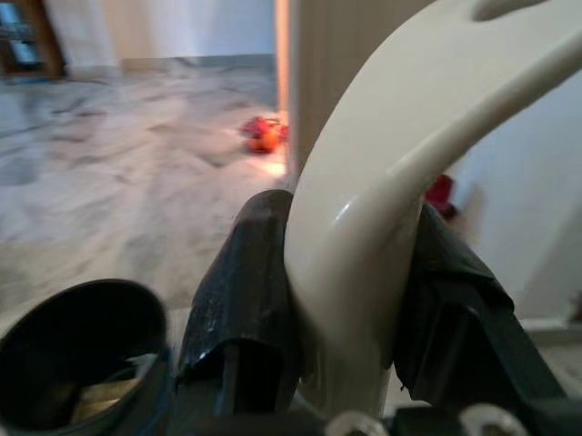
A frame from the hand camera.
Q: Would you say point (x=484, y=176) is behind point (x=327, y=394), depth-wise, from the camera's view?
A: yes
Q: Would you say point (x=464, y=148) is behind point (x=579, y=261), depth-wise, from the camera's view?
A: no
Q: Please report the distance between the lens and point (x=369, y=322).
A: approx. 6.1 centimeters
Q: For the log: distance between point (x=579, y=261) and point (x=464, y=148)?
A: approx. 87.4 centimeters
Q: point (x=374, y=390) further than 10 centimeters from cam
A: no
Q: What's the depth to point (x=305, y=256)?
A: approx. 5.7 centimeters
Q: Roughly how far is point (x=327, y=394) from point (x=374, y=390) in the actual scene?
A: approx. 1.1 centimeters
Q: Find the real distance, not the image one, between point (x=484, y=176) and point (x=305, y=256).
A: approx. 95.6 centimeters
